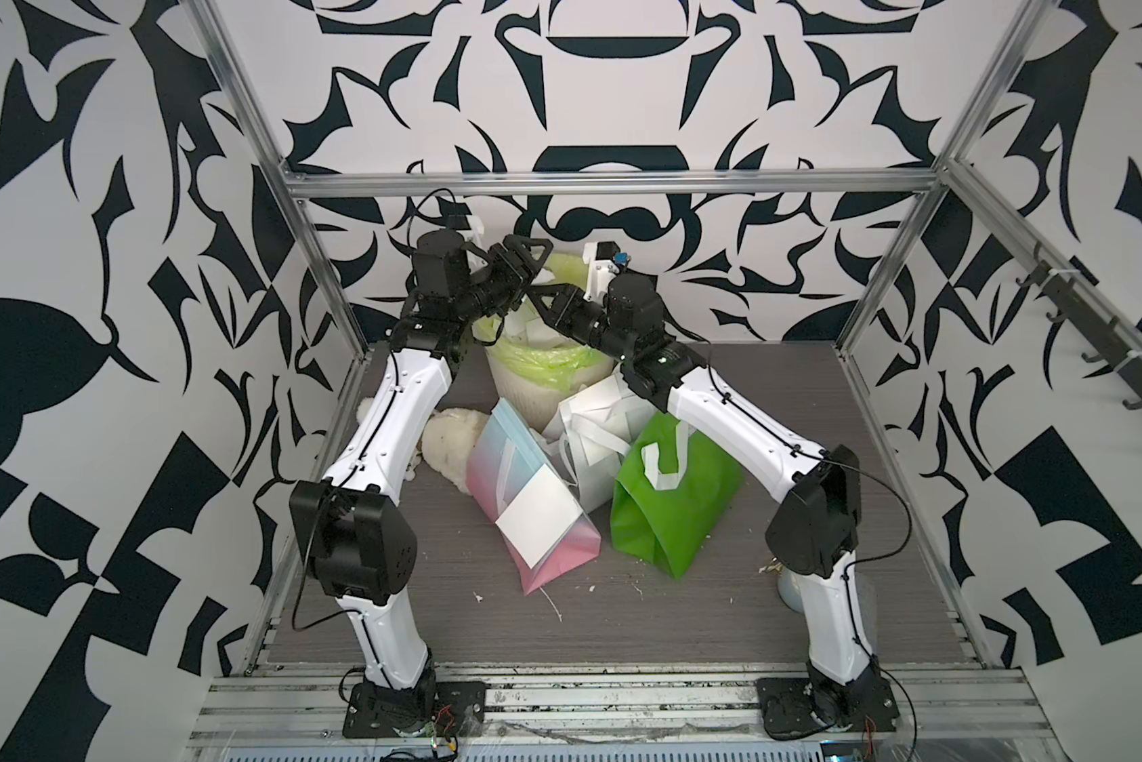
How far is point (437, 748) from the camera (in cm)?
70.0
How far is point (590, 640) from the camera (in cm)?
82.0
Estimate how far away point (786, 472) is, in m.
0.535
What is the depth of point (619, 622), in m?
0.835
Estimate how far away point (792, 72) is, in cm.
83.8
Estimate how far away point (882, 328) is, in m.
1.160
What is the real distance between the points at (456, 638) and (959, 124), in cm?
121.5
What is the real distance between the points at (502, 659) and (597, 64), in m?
0.954
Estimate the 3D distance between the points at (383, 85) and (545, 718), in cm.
102.3
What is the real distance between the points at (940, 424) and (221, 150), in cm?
133.3
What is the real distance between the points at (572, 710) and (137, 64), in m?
1.065
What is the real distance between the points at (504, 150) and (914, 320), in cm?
88.0
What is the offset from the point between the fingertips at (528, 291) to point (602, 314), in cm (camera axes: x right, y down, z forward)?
10.8, 4.8, -7.6
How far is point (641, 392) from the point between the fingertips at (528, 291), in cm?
25.3
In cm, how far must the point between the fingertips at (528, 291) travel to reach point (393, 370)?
27.7
